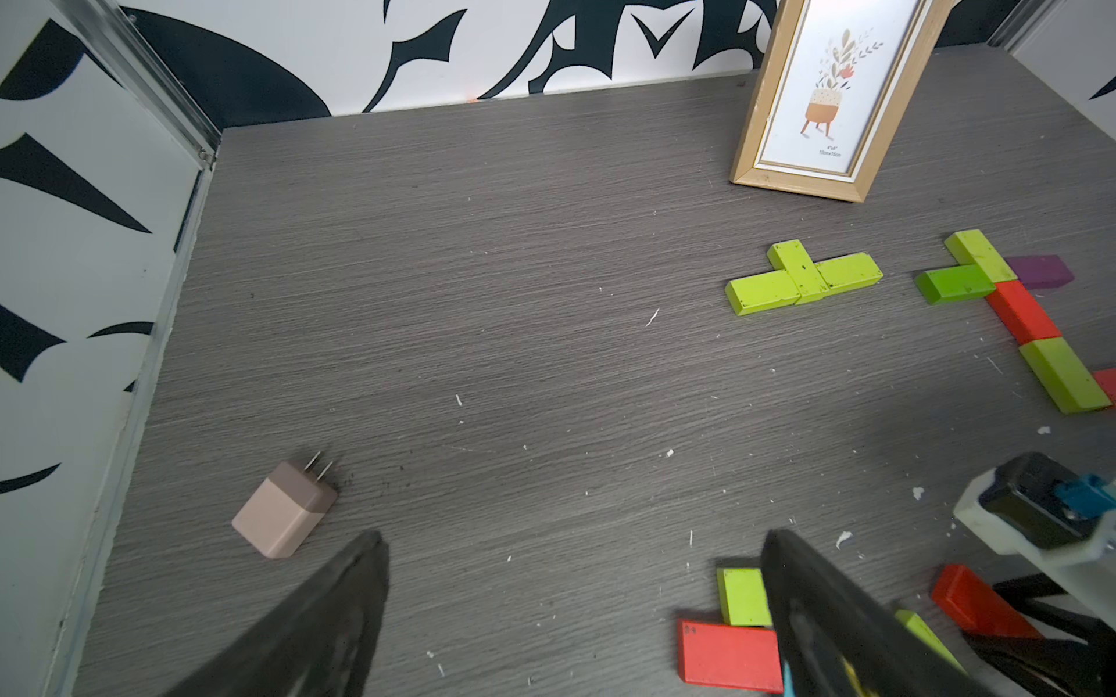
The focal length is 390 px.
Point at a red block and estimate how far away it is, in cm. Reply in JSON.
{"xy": [966, 599], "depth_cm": 25.3}
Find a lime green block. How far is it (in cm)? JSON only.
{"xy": [970, 248], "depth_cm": 38.5}
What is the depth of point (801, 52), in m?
0.37
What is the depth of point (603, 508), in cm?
28.8
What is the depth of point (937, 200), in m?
0.44
